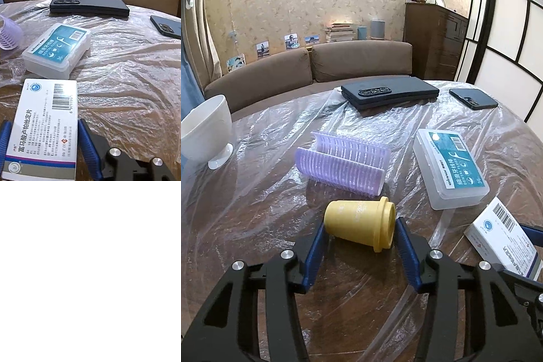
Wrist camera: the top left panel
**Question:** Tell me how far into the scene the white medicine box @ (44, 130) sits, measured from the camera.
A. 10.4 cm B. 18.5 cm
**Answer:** A

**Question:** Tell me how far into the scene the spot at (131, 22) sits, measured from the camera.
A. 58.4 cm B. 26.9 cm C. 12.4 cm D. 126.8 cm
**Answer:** B

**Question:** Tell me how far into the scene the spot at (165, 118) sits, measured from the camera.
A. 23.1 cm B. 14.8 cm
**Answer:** B

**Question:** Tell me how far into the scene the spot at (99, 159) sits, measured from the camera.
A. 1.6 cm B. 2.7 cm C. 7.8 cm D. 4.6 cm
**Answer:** C

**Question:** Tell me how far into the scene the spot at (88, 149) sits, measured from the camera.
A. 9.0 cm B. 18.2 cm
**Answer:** A

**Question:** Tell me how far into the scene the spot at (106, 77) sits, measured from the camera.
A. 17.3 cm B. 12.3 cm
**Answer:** A

